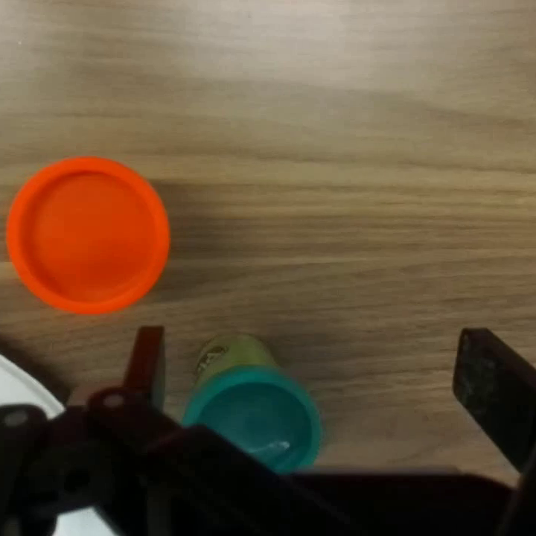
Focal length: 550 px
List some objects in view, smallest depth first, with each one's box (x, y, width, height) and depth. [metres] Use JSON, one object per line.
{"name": "orange round lid", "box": [7, 157, 163, 157], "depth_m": 0.175}
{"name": "teal lid container", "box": [182, 334, 140, 139], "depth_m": 0.193}

